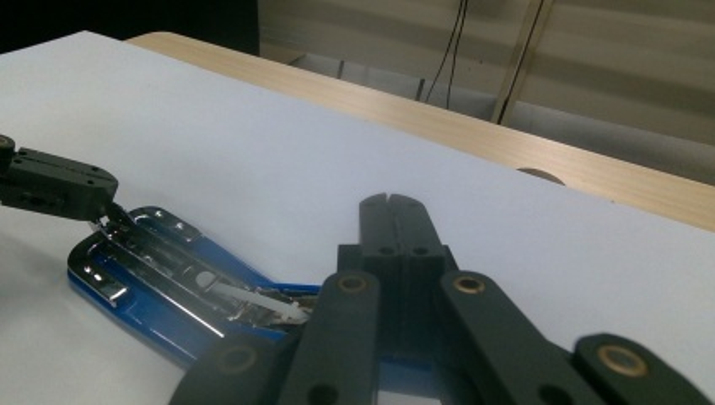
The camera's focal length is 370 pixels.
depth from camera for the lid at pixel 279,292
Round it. around 17 cm
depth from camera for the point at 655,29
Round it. around 106 cm
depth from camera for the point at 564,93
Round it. around 125 cm
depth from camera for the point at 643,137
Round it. around 123 cm
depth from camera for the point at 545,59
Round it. around 121 cm
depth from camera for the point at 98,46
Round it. around 42 cm
